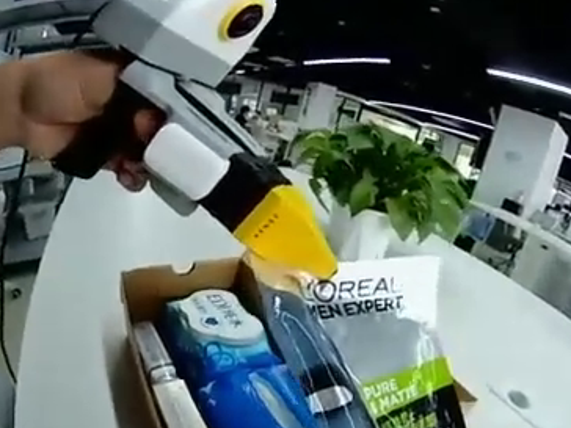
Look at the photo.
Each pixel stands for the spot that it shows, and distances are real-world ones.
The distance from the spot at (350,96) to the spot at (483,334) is 675 cm.
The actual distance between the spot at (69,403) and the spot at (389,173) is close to 62 cm.
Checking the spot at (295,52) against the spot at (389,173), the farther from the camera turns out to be the spot at (295,52).
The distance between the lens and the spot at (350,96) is 660 cm.
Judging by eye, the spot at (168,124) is 12 cm from the camera.
